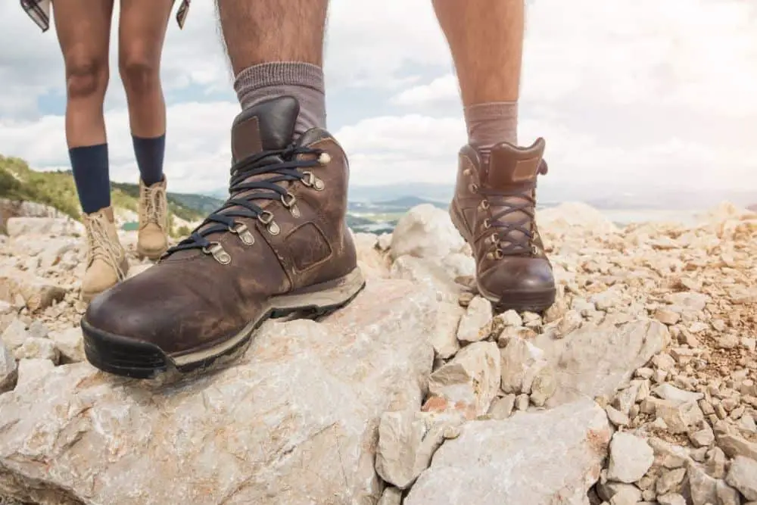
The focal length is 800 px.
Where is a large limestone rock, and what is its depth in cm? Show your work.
Pixel: (601, 356)
Edge pixels: (556, 375), (668, 331)
Size in pixels = √((668 - 556)² + (375 - 331)²) = 120 px
Actual size ≈ 15.2 cm
Distance = focal length · actual size / size in pixels = 800 · 15.2 / 120 = 101.3 cm
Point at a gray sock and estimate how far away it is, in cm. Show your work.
Pixel: (286, 85)
Edge pixels: (239, 73), (325, 102)
Size in pixels = √((325 - 239)² + (102 - 73)²) = 91 px
Actual size ≈ 11.2 cm
Distance = focal length · actual size / size in pixels = 800 · 11.2 / 91 = 98.5 cm
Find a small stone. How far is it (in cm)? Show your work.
Pixel: (467, 381)
Edge pixels: (425, 410), (498, 350)
Size in pixels = √((498 - 425)² + (410 - 350)²) = 94 px
Actual size ≈ 11.5 cm
Distance = focal length · actual size / size in pixels = 800 · 11.5 / 94 = 97.9 cm
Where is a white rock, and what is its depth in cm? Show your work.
Pixel: (409, 444)
Edge pixels: (379, 475), (442, 413)
Size in pixels = √((442 - 379)² + (475 - 413)²) = 88 px
Actual size ≈ 9.4 cm
Distance = focal length · actual size / size in pixels = 800 · 9.4 / 88 = 85.5 cm
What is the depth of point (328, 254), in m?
0.992
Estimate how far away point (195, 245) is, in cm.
91.8
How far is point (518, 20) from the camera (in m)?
1.187
